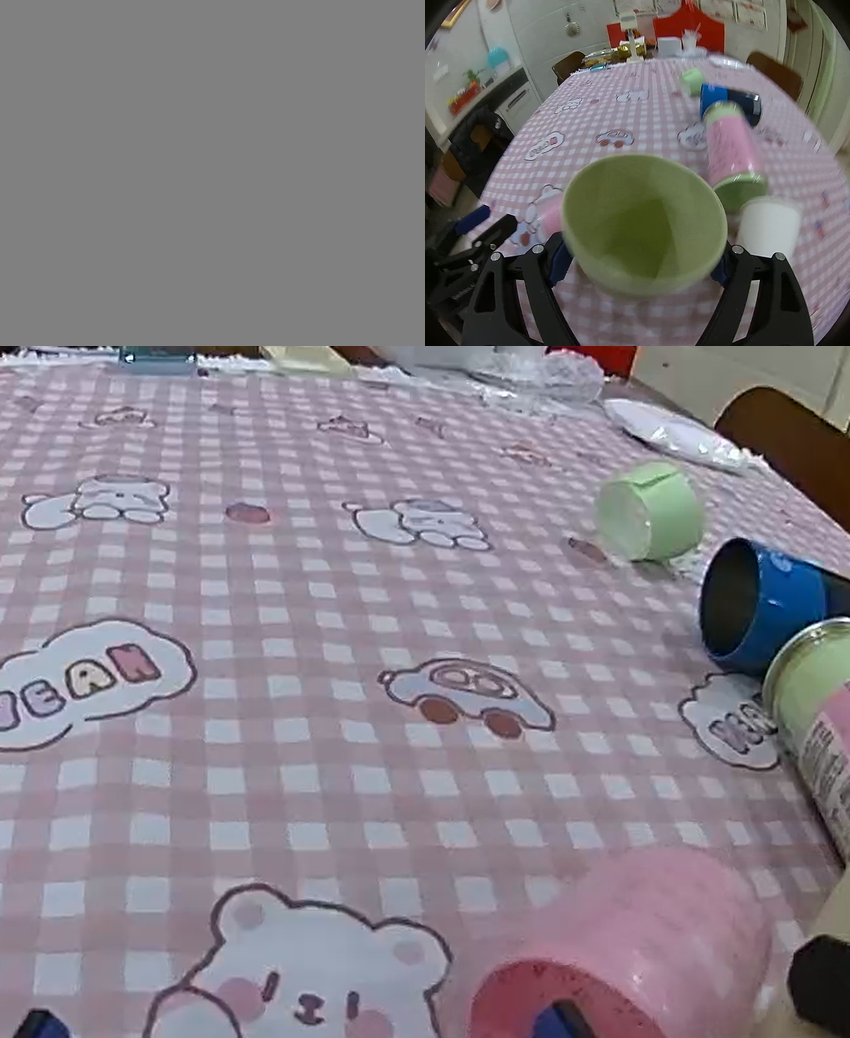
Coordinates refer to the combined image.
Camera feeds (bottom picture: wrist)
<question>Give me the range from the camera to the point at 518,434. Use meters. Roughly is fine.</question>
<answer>0.64 m.</answer>
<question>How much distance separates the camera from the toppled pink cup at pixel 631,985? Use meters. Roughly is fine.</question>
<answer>0.14 m.</answer>
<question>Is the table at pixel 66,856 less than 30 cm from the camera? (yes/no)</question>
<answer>Yes.</answer>
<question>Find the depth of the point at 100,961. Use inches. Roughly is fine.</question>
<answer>7 in.</answer>
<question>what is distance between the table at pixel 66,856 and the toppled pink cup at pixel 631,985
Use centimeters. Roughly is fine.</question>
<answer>15 cm.</answer>
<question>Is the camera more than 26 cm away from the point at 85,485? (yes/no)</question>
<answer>Yes.</answer>
